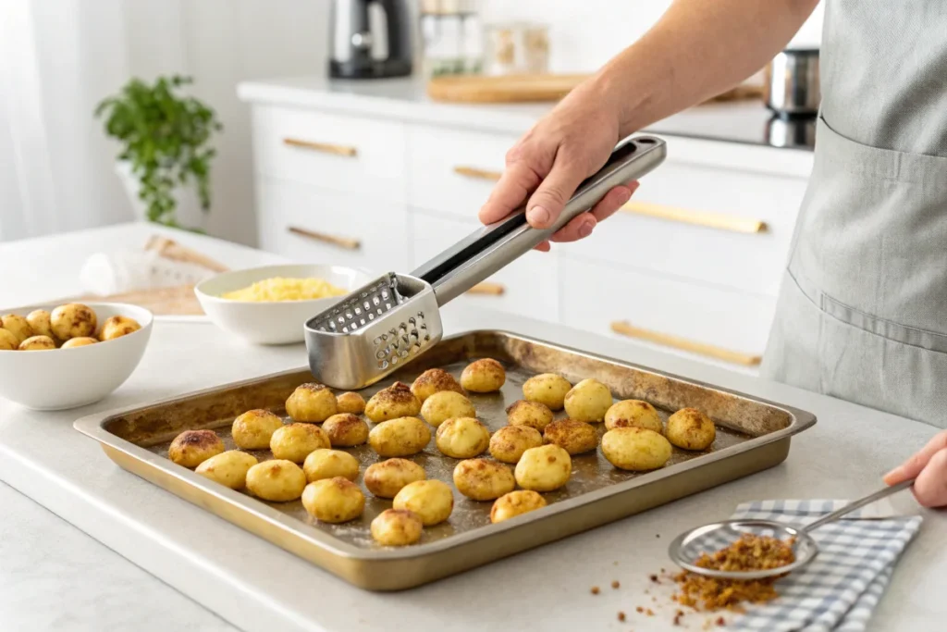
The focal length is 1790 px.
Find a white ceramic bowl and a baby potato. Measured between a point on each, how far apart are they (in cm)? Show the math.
White ceramic bowl: pixel (274, 312), depth ≈ 157.9 cm
Baby potato: pixel (635, 448), depth ≈ 123.2 cm
Difference across the image ≈ 30.3 cm
Depth difference = 157.9 − 123.2 = 34.7 cm
Total distance = √(difference across the image² + depth difference²) = √(30.3² + 34.7²) = 46.1 cm
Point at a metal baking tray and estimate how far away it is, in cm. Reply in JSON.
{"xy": [467, 524], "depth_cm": 116.7}
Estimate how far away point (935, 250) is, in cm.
144.2
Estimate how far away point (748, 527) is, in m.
1.135
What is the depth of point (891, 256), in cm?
147.1
